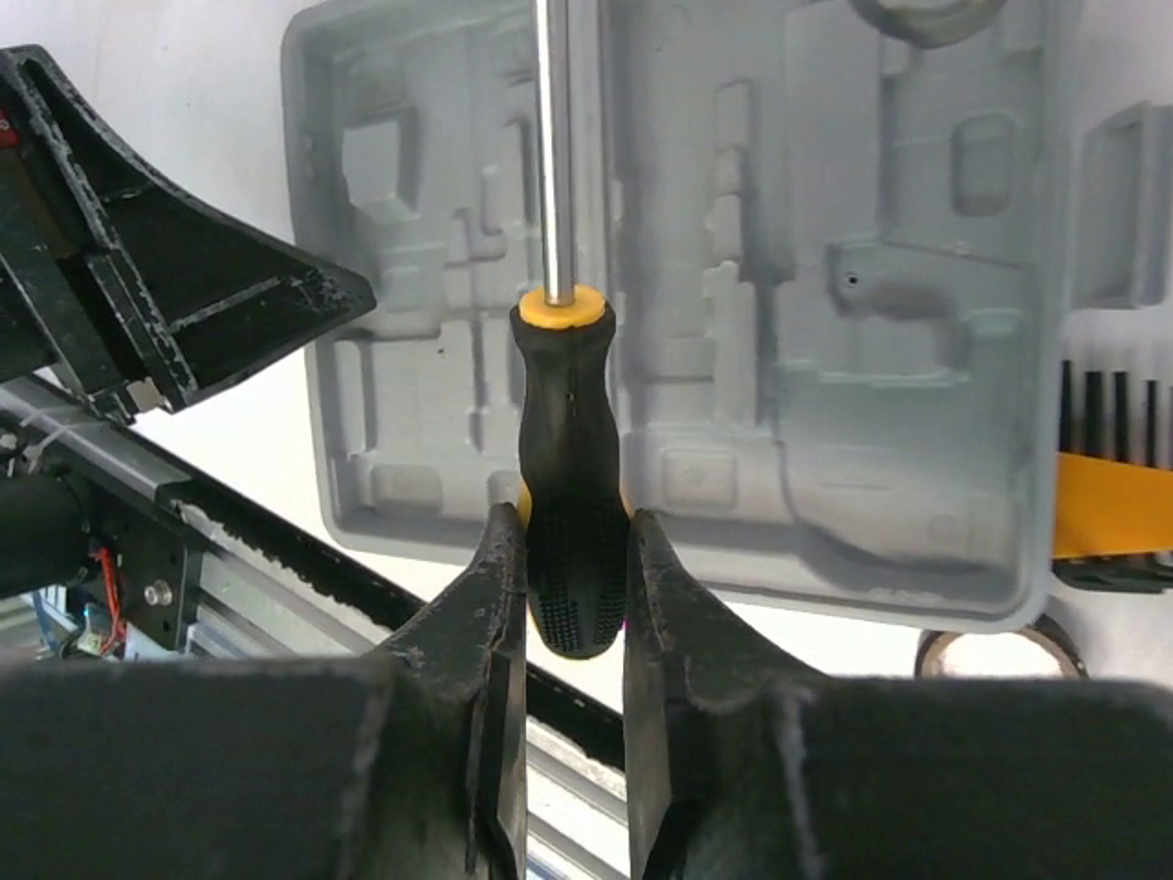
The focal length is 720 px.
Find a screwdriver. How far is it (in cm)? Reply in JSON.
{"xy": [572, 508], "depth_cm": 13.0}
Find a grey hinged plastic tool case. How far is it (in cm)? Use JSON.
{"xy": [825, 233], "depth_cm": 19.1}
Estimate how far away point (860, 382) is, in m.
0.20
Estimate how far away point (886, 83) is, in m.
0.18
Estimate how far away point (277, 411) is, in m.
0.32
